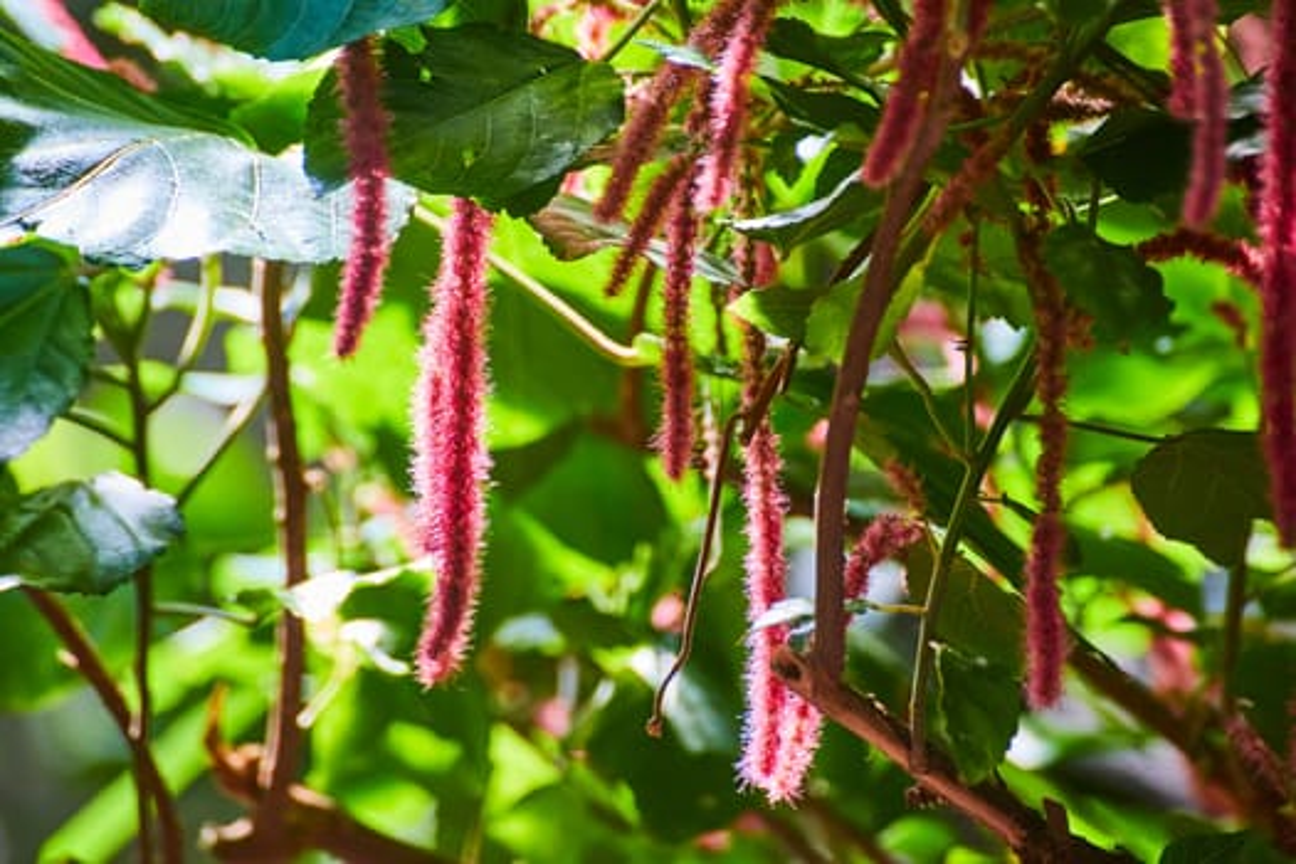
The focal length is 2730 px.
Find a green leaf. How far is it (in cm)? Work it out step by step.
Location: (480, 114)
Opposite edges: (307, 132), (620, 102)
Size in pixels = √((620 − 307)² + (132 − 102)²) = 314 px
True size ≈ 12.1 cm
Distance = focal length × true size / size in pixels = 2730 × 12.1 / 314 = 105.2 cm
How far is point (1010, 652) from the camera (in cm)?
115.8
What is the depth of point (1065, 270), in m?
1.009
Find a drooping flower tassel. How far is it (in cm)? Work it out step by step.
Location: (452, 440)
Opposite edges: (438, 682), (462, 198)
Size in pixels = √((462 − 438)² + (682 − 198)²) = 485 px
True size ≈ 17.6 cm
Distance = focal length × true size / size in pixels = 2730 × 17.6 / 485 = 99.1 cm
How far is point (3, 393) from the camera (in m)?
1.289
